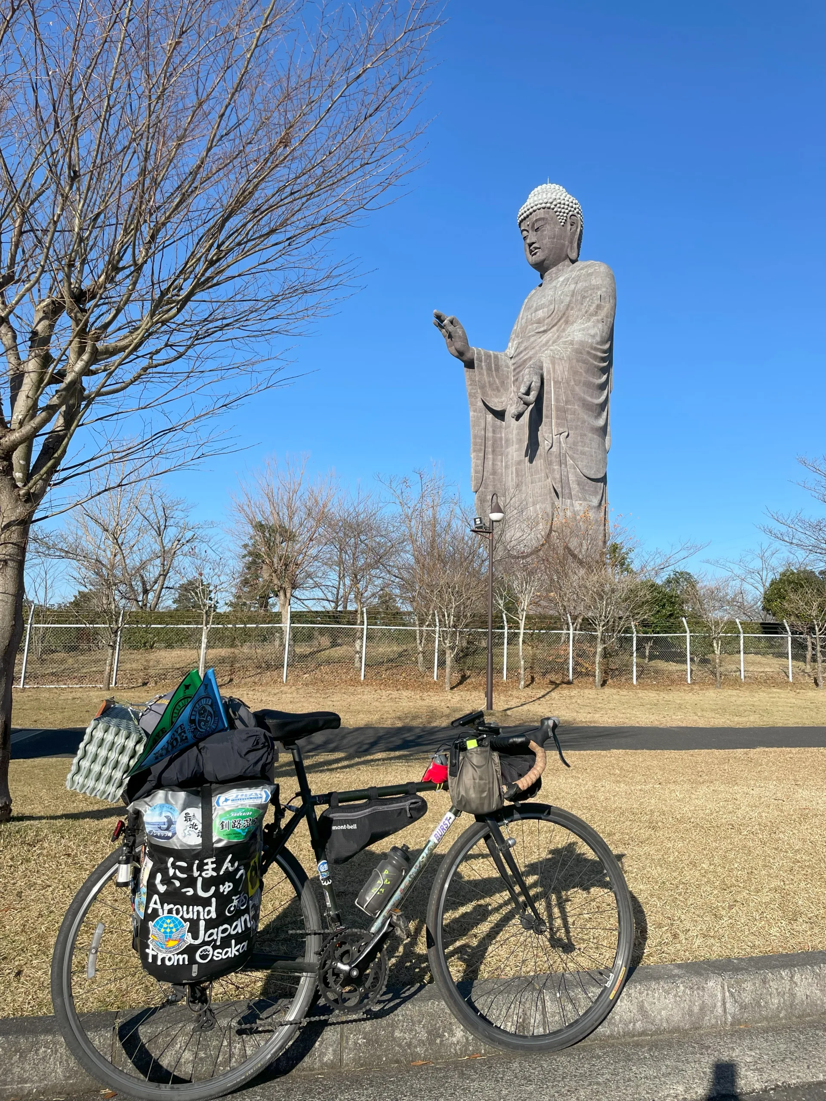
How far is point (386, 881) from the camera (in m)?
2.516
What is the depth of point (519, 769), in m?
2.637
